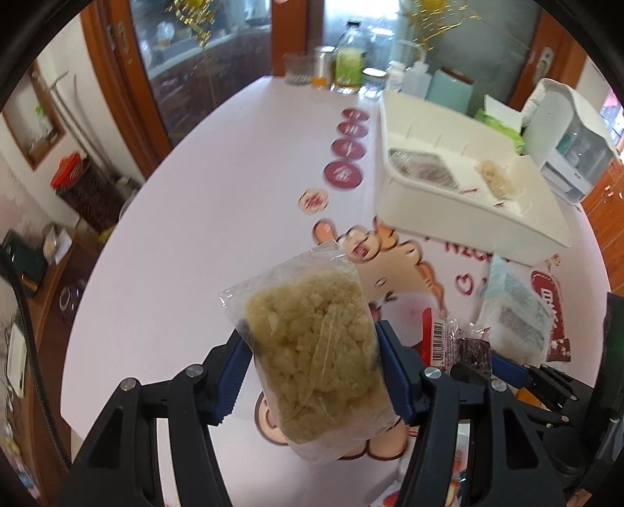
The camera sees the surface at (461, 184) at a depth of 329 millimeters.
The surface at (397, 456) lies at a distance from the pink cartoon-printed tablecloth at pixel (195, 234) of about 327 millimeters.
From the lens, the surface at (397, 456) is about 162 millimeters away.
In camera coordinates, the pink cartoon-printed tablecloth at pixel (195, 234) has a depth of 267 millimeters.
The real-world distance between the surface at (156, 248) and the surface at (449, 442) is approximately 321 millimeters.
